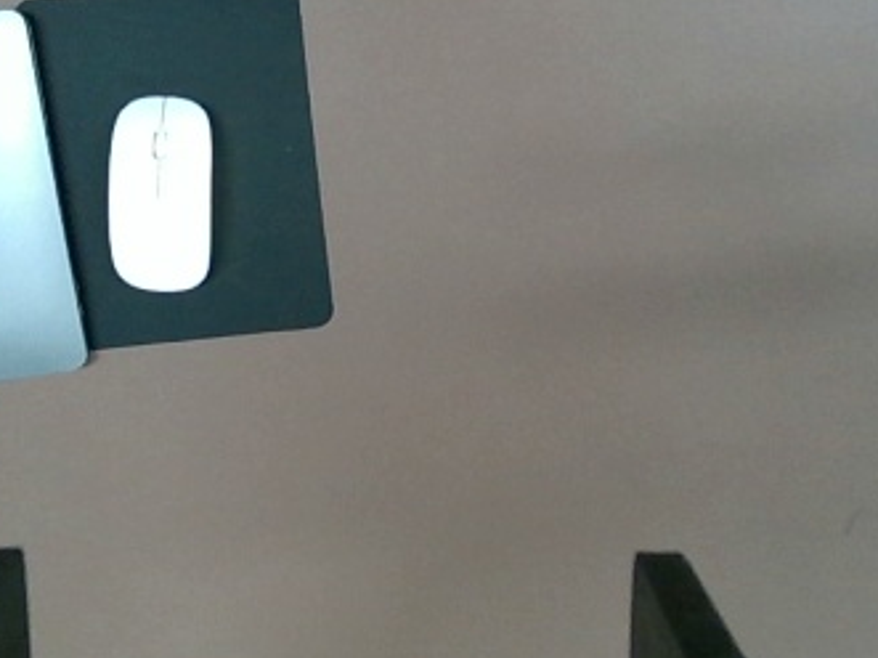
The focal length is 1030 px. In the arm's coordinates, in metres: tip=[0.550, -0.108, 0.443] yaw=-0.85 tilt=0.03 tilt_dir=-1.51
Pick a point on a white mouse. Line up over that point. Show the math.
White mouse: pixel (163, 136)
Going straight down, the gripper lands at: (361, 243)
Offset right in the picture ≈ -0.110 m
Offset up in the picture ≈ 0.066 m
Picture right, in the arm's axes = (cos(yaw), sin(yaw)) = (cos(-0.85), sin(-0.85)) = (0.660, -0.751)
Picture up, in the arm's axes = (-sin(yaw), cos(yaw)) = (0.751, 0.660)
Move = offset right × picture right + offset up × picture up = -0.110 × (0.660, -0.751) + 0.066 × (0.751, 0.660) = (-0.023, 0.126) m
New position = tip + move = (0.550, -0.108) + (-0.023, 0.126) = (0.527, 0.018) m
Distance to move = √((-0.023)² + 0.126²) = 0.128 m
Lined up before the move (within 0.02 m)? 0.128 ≥ 0.02, so no
